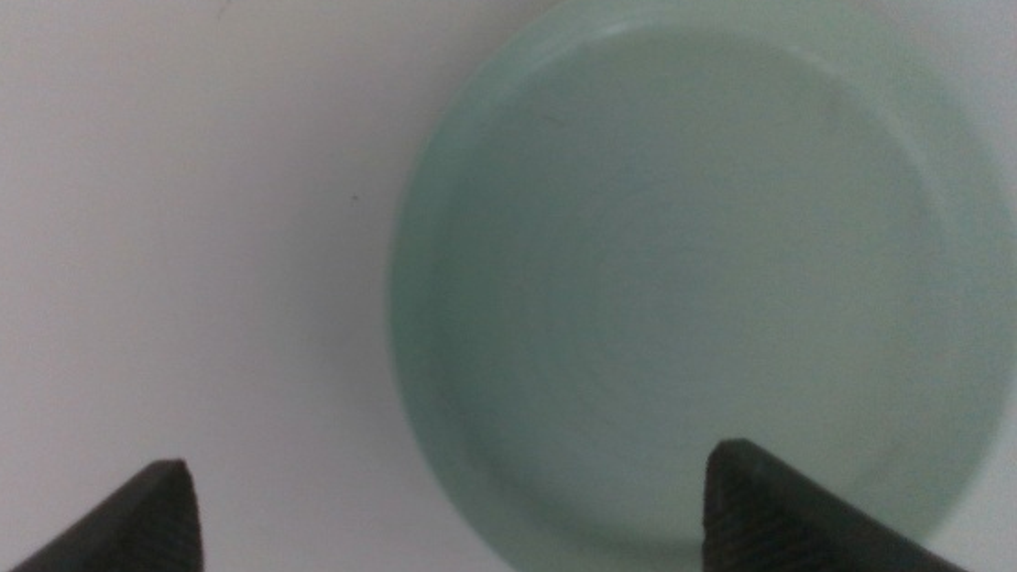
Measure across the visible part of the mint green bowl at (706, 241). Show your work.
True size ≈ 18.5 cm
Edges: (410, 414), (988, 163)
Size in the image = √((988 - 410)² + (414 - 163)²) = 630 px
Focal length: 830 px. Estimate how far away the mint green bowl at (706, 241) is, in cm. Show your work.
Distance = focal length · true size / size in the image = 830 · 18.5 / 630 = 24.4 cm
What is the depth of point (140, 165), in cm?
23.0
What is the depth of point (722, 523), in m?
0.112
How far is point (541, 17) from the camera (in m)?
0.237
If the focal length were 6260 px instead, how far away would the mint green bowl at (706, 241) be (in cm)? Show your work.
Distance = focal length · true size / size in the image = 6260 · 18.5 / 630 = 183.8 cm
